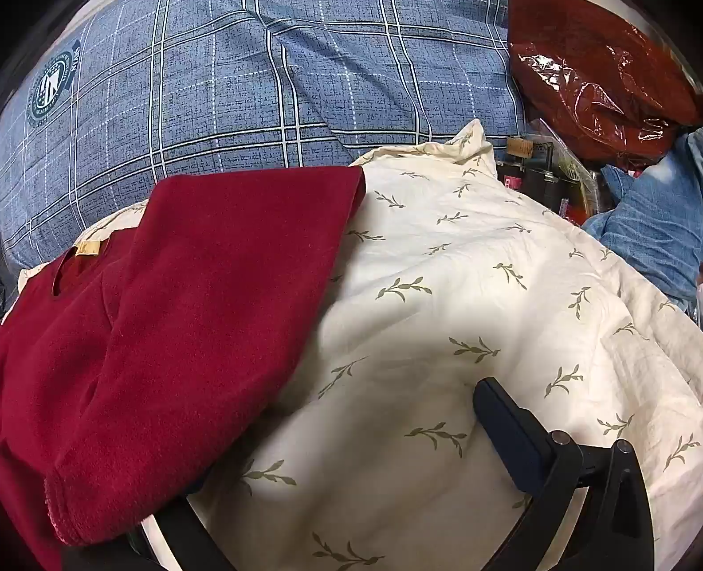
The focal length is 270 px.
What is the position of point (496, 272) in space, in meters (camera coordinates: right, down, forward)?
(0.074, -0.007, 0.125)

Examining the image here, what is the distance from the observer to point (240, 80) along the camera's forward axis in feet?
0.657

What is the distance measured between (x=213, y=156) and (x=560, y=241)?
312 millimetres

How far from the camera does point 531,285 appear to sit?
0.118 meters

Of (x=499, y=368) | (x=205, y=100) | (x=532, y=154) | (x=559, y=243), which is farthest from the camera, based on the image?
(x=532, y=154)

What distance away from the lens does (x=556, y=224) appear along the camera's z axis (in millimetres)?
176

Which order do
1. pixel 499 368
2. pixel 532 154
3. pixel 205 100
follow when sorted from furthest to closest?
pixel 532 154 → pixel 205 100 → pixel 499 368

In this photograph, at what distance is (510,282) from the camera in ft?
0.397

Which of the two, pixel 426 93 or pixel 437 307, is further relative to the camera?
pixel 426 93

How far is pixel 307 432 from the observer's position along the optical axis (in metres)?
0.077

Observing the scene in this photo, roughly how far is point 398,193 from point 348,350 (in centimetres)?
15.1

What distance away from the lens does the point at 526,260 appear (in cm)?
13.0

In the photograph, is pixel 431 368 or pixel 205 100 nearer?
pixel 431 368

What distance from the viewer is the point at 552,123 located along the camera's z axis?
0.645 feet

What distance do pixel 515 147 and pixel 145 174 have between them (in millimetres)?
419

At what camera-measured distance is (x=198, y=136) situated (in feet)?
0.722

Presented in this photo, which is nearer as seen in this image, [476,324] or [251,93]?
[476,324]

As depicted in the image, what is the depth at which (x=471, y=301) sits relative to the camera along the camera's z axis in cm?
11.8

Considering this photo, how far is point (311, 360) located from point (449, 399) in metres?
0.055

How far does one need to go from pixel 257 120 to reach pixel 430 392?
0.270m

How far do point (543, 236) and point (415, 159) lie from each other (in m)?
0.153

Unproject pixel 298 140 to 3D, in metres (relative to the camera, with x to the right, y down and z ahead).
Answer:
(-0.052, -0.143, 0.239)

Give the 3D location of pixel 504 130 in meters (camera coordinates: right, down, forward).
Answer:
(0.186, -0.194, 0.257)
